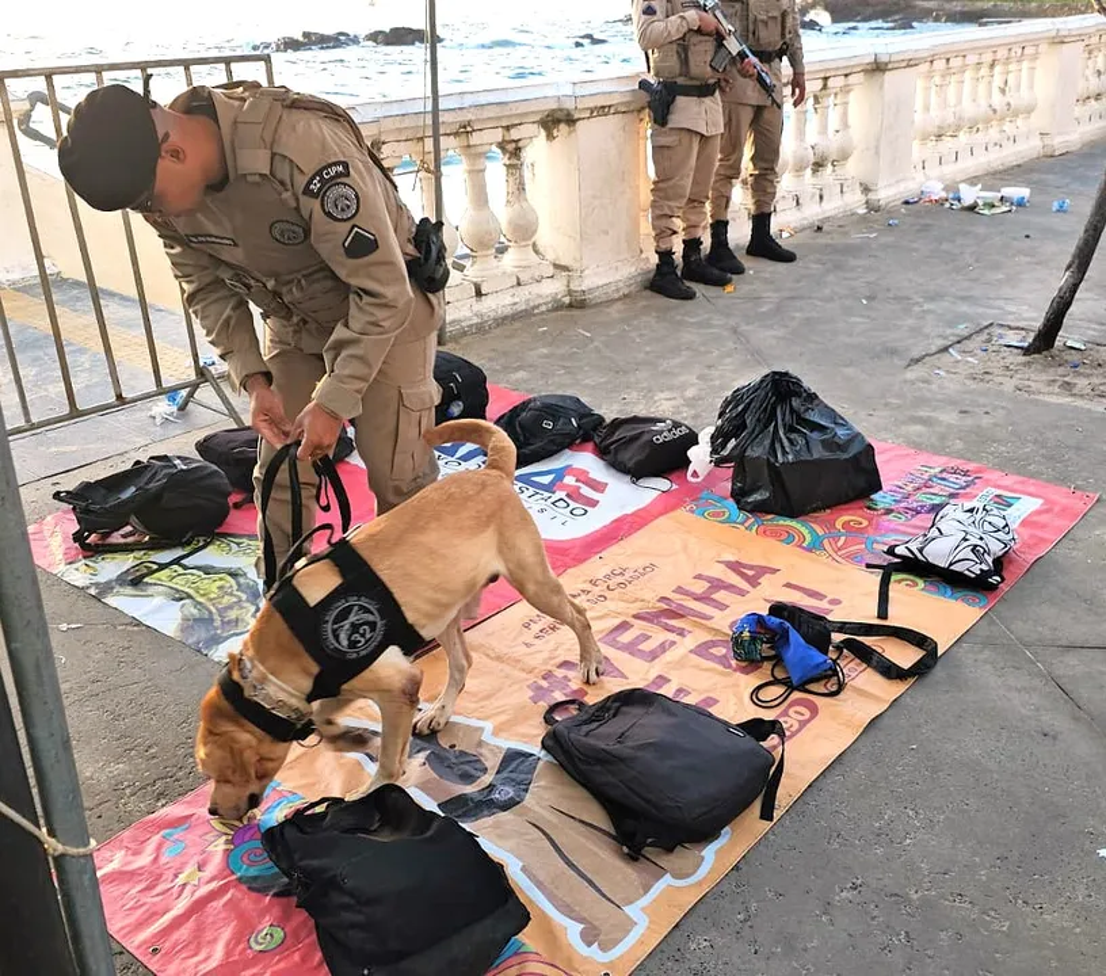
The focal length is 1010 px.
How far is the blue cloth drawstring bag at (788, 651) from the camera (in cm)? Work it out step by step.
Opposite edges: (732, 628), (841, 675)
Physical span ~ 39.0 cm
Span in pixels = sqrt((841 - 732)**2 + (675 - 628)**2) = 119 px
Distance from the camera = focal length * physical span / span in pixels = 1010 * 39.0 / 119 = 331.0 cm
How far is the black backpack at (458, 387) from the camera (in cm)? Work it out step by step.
Opposite edges: (438, 350), (438, 424)
Physical span ~ 39.5 cm
Span in pixels = 424 - 350 = 74 px
Distance from the camera = focal length * physical span / span in pixels = 1010 * 39.5 / 74 = 539.1 cm
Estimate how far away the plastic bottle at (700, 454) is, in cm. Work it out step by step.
Opposite edges: (701, 431), (700, 482)
Physical span ~ 24.6 cm
Span in pixels = sqrt((701 - 700)**2 + (482 - 431)**2) = 51 px
Distance from the camera = focal length * physical span / span in pixels = 1010 * 24.6 / 51 = 487.2 cm
